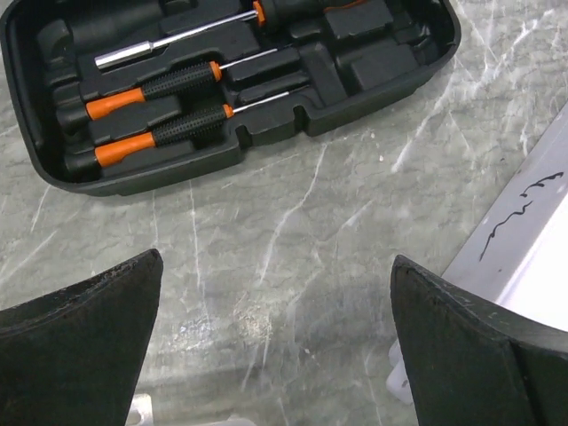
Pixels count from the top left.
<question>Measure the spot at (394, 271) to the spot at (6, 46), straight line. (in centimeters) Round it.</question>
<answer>24 cm</answer>
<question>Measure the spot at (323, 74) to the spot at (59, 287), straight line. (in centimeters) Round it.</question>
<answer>20 cm</answer>
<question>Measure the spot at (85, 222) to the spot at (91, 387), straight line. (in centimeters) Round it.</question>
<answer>15 cm</answer>
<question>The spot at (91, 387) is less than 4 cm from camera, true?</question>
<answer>No</answer>
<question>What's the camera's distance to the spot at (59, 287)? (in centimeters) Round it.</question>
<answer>22 cm</answer>
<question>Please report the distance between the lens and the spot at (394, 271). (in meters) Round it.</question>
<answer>0.14 m</answer>
